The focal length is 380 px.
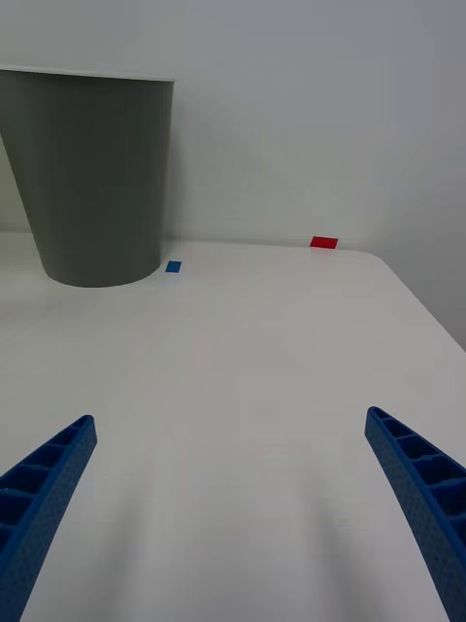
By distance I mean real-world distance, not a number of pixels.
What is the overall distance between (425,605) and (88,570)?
0.180 meters

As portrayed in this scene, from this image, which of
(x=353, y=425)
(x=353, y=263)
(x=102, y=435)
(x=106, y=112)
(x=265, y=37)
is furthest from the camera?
(x=353, y=263)

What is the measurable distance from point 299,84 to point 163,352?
0.411 meters

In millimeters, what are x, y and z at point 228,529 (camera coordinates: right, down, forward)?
(-2, 131, 227)

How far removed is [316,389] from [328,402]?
0.018m

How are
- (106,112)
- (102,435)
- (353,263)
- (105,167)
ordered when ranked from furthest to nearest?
(353,263) > (105,167) > (106,112) > (102,435)

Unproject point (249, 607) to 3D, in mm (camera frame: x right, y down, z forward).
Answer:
(9, 152, 193)

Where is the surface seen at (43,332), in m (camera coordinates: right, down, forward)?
(-0.191, 0.021, 0.384)

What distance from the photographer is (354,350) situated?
0.395 m

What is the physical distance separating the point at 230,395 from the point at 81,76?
31.1 centimetres

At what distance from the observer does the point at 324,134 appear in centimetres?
55.2

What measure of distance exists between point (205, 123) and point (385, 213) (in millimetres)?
318

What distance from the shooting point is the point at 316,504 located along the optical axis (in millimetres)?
244

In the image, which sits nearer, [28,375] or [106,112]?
[28,375]

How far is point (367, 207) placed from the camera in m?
0.613

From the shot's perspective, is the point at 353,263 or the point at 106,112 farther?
the point at 353,263

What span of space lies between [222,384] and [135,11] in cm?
46.9

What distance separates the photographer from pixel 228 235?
633 mm

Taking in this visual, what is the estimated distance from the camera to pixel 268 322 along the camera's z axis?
43.0 centimetres

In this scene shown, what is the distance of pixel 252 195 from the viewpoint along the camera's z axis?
598 millimetres

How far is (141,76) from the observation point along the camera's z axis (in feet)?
1.653

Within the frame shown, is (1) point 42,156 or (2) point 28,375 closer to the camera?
(2) point 28,375

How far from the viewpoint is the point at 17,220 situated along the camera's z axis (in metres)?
0.604
